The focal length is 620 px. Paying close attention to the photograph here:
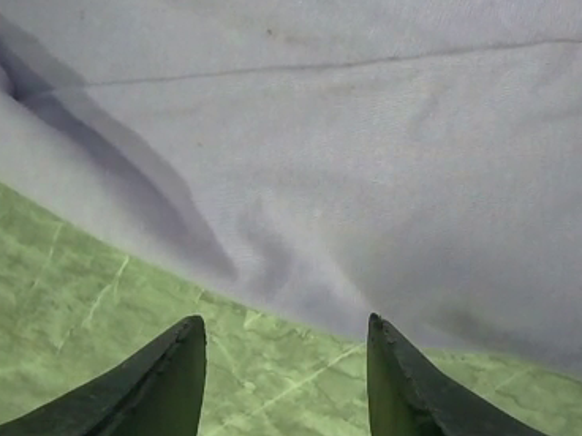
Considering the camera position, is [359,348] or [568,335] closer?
[568,335]

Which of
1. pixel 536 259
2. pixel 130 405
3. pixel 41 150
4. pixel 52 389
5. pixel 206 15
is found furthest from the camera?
pixel 52 389

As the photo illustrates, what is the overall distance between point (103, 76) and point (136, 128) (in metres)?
0.022

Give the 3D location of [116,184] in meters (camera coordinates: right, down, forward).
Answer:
(-0.062, -0.012, 0.223)

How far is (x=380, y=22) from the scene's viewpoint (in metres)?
0.179

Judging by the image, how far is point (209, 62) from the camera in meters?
0.204

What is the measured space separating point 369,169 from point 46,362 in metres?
0.178

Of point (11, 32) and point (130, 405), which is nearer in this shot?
point (130, 405)

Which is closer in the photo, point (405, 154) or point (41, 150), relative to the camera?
point (405, 154)

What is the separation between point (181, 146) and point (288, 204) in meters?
0.044

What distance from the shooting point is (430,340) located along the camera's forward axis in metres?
0.196

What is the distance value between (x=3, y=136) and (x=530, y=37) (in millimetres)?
182

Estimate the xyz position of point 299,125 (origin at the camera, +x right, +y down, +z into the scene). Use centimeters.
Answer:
(0.3, -2.9, 19.6)

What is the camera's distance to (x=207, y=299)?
0.231 m

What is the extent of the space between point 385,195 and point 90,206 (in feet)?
0.346

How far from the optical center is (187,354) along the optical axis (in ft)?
0.423

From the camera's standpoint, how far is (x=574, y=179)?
16.8 cm

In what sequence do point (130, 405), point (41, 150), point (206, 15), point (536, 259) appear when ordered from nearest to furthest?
1. point (130, 405)
2. point (536, 259)
3. point (206, 15)
4. point (41, 150)

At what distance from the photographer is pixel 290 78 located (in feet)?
0.637

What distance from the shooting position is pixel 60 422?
0.084 meters

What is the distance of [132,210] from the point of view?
221 mm

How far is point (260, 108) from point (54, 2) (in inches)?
3.41

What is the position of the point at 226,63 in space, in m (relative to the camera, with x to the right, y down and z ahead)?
(-0.020, -0.049, 0.202)
